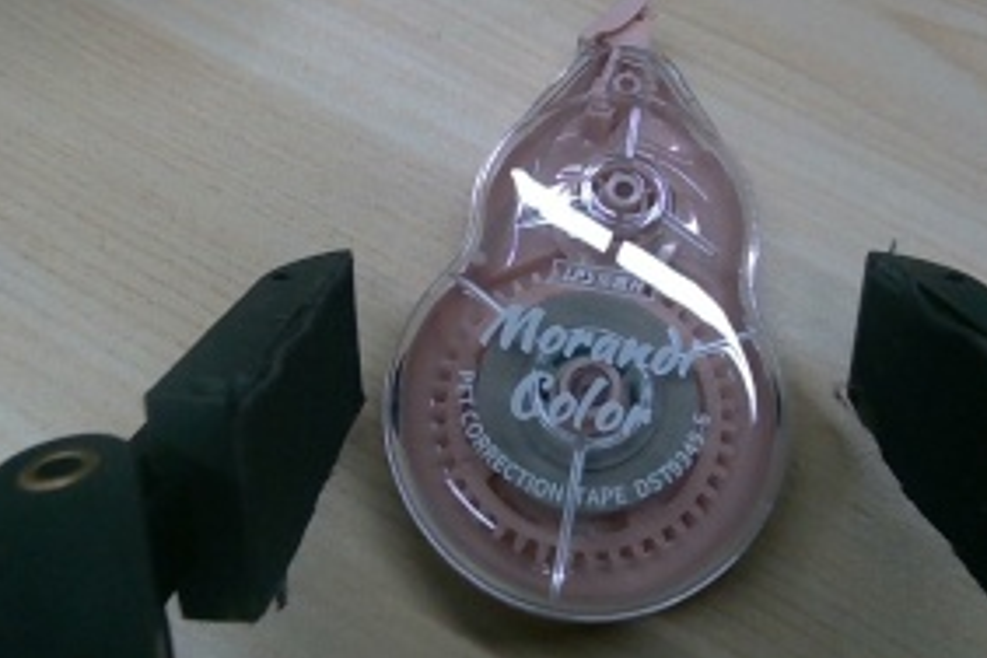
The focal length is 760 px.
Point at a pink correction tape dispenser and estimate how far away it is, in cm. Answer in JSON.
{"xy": [586, 404], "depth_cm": 9.4}
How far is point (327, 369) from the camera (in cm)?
8.0
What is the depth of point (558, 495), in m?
0.092
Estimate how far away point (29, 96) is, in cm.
13.0
